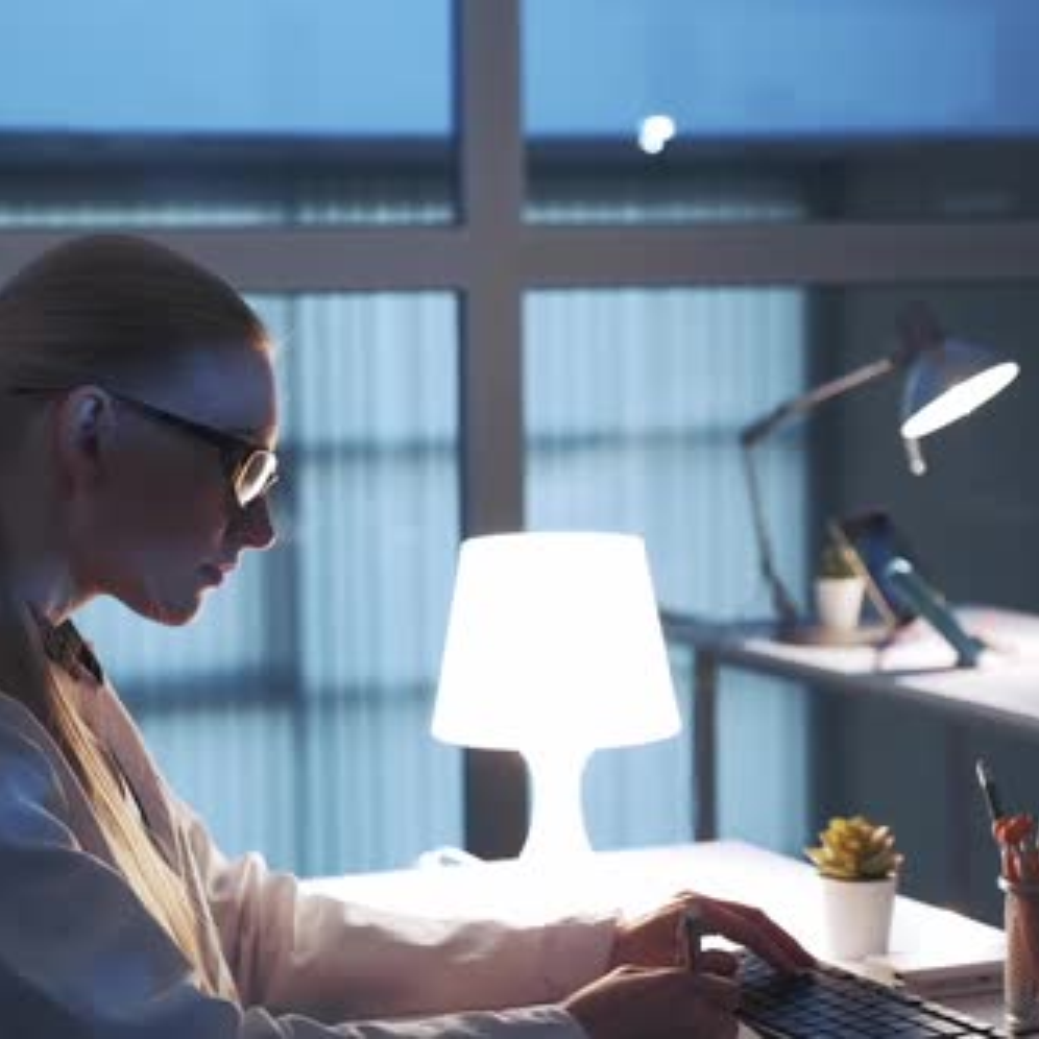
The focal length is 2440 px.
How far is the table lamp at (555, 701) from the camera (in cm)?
238.5
